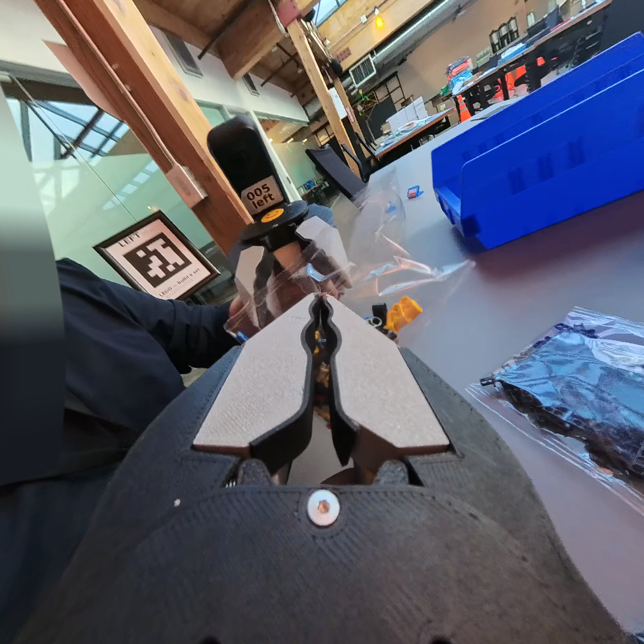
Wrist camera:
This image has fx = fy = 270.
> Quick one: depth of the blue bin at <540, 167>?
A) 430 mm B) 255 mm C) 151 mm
B) 255 mm
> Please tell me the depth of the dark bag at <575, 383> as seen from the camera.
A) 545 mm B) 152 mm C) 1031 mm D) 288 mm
B) 152 mm
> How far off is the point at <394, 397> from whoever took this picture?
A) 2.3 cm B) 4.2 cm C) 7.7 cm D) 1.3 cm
C) 7.7 cm
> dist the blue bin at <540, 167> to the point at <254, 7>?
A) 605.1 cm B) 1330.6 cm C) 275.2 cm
A) 605.1 cm
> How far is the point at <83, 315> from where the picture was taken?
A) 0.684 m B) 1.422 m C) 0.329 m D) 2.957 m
C) 0.329 m
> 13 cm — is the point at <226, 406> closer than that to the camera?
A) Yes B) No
A) Yes
